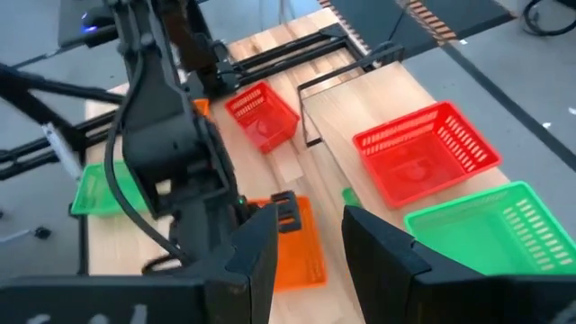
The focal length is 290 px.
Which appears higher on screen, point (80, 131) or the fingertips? Point (80, 131).
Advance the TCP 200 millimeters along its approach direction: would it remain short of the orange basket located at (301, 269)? Yes.
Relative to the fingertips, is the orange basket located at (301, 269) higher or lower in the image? Lower.
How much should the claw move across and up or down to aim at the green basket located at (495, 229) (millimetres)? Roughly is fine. Right by 270 millimeters, down by 162 millimeters.
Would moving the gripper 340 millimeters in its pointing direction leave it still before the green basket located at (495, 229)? No.
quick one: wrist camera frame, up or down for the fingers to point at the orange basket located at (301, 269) Down.
